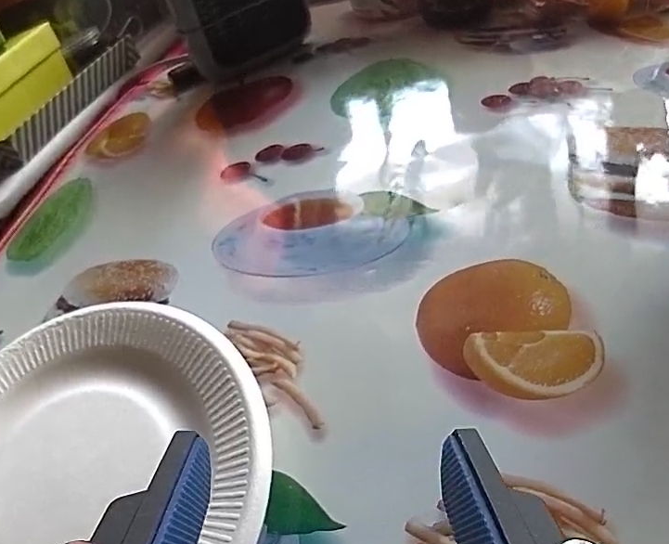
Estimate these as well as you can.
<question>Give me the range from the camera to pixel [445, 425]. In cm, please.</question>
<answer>About 20.1cm from the camera.</answer>
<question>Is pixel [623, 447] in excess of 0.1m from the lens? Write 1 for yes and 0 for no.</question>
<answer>1</answer>
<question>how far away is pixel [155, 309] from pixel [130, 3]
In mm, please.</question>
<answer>Somewhere around 639mm.</answer>
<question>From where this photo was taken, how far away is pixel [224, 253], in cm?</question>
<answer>Depth: 30.8cm.</answer>
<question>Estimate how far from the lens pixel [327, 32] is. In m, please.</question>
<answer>I'd say 0.514m.</answer>
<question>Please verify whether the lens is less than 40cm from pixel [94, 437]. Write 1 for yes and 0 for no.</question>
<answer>1</answer>
